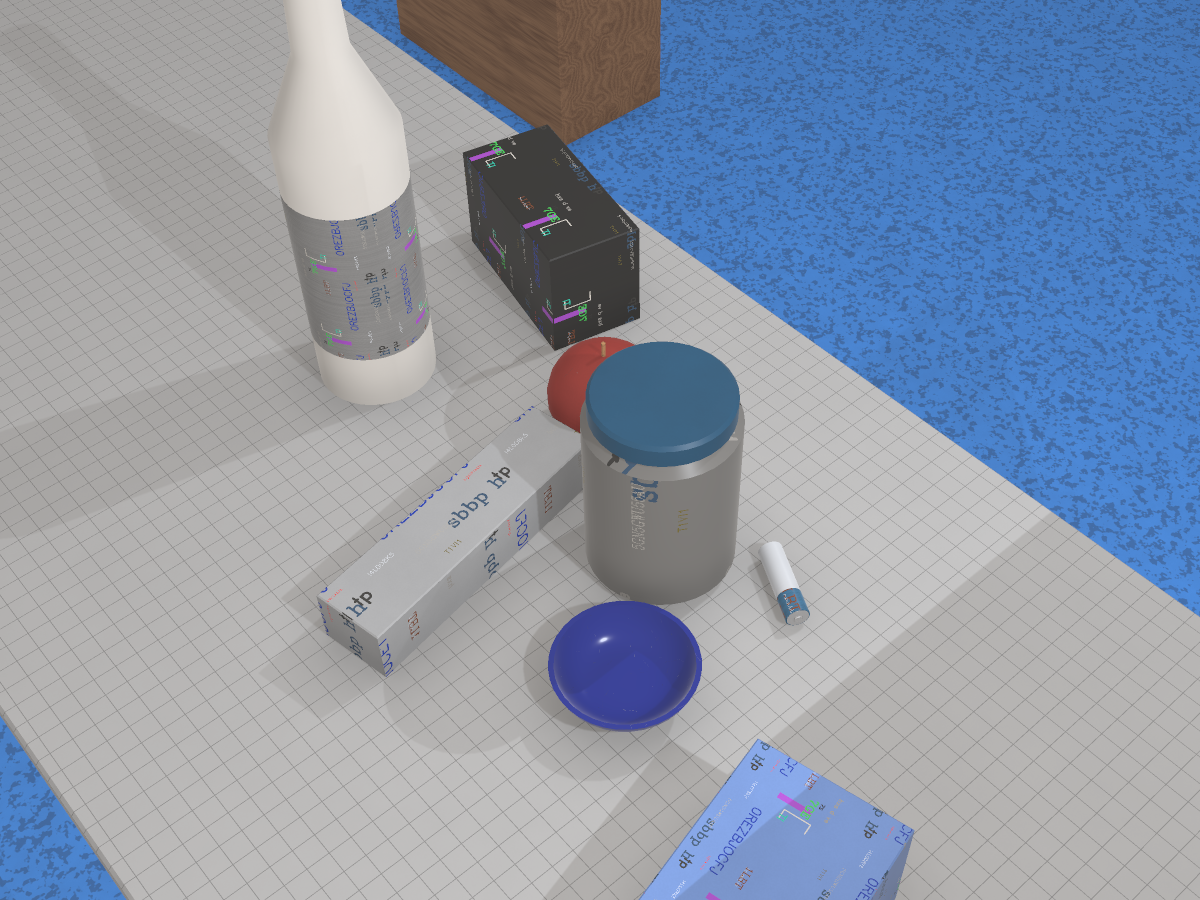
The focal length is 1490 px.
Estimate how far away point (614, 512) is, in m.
0.789
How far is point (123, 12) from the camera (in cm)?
127.2
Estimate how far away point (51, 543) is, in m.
0.882
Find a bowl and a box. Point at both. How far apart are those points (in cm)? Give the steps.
Bowl: pixel (625, 666), depth ≈ 81.0 cm
Box: pixel (453, 541), depth ≈ 82.8 cm
Difference in the image plane ≈ 11.6 cm
Depth difference = 82.8 - 81.0 = 1.8 cm
Straight-line distance = √(difference in the image plane² + depth difference²) = √(11.6² + 1.8²) = 11.7 cm
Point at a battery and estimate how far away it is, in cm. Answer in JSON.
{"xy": [783, 583], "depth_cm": 83.4}
